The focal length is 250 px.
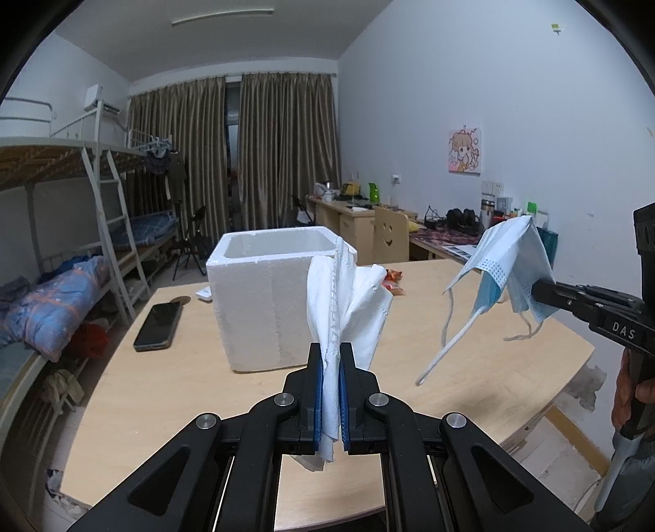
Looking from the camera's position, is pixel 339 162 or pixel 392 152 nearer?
pixel 392 152

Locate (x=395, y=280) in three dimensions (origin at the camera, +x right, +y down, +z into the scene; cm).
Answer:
(16.5, -1.1, 62.0)

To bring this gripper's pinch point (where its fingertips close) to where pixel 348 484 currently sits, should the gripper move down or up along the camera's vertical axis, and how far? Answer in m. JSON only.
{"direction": "down", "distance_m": 0.150}

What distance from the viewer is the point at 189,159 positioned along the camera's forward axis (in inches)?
113.19

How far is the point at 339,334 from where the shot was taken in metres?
0.124

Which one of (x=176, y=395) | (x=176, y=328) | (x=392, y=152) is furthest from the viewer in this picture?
(x=392, y=152)

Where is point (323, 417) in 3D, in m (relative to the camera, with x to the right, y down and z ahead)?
(-0.002, 0.054, 0.092)

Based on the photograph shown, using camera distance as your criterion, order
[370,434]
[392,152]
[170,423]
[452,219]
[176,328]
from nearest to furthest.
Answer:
[370,434] → [170,423] → [176,328] → [452,219] → [392,152]

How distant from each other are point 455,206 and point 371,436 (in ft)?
5.637

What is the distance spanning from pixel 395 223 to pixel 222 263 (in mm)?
1004

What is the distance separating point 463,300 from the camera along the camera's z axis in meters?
0.519

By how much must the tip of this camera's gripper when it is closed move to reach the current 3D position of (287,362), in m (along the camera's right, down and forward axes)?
(-0.057, 0.072, 0.199)

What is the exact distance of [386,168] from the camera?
7.404 feet

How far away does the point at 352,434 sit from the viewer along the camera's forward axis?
0.068 meters

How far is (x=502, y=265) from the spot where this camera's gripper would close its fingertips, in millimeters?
121

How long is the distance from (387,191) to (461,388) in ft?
7.649

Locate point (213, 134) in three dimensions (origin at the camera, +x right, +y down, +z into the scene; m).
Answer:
(-1.657, -2.141, 2.847)

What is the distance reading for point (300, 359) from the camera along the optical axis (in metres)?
0.332

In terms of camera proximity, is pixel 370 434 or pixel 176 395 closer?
pixel 370 434

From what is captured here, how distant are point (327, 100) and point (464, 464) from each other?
4.131 meters

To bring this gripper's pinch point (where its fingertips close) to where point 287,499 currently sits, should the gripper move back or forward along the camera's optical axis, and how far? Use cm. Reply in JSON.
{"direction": "forward", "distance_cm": 3.2}

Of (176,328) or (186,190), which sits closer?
(176,328)

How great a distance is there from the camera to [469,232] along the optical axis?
118.8cm

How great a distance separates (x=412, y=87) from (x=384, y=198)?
45.67 inches

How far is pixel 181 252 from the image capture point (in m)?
2.730

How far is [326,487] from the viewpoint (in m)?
0.177

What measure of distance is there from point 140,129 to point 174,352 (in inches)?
160.80
